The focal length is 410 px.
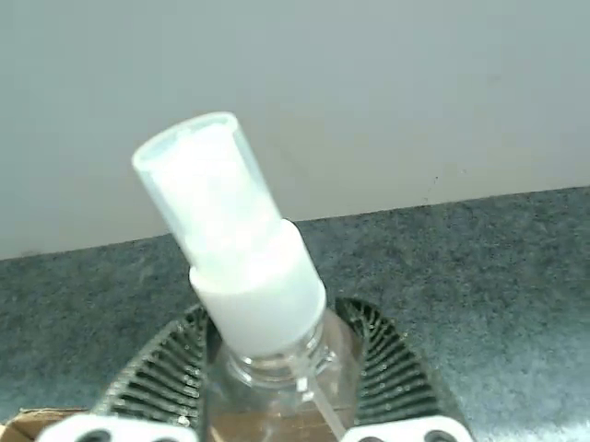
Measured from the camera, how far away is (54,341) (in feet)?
0.794

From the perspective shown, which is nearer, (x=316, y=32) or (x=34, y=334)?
(x=316, y=32)

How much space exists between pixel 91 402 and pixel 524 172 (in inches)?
11.12

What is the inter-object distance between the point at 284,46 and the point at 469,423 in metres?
0.195

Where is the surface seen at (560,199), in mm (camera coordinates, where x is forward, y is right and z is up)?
(268, 164, 14)

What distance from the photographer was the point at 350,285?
0.791 ft

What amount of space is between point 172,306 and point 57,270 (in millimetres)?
99

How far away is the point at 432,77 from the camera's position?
0.729ft

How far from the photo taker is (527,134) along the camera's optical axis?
248mm

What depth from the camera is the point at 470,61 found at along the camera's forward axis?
0.216 m

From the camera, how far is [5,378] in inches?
8.97

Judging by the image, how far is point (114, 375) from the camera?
22.1 cm

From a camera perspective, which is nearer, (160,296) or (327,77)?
(327,77)

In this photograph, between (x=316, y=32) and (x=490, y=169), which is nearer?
(x=316, y=32)

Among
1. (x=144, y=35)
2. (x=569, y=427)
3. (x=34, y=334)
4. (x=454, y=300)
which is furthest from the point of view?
(x=34, y=334)

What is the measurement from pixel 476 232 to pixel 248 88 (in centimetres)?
16.0

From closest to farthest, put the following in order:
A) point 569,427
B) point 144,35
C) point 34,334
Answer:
point 569,427 → point 144,35 → point 34,334

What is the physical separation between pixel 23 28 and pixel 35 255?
0.167 metres

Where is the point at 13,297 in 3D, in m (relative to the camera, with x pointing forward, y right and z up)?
(0.271, -0.191, -0.050)

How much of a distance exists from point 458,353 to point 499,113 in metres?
0.136

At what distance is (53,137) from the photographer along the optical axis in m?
0.237

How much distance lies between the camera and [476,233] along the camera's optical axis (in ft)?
0.845

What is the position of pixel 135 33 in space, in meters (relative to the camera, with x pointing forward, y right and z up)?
(0.200, -0.081, 0.090)
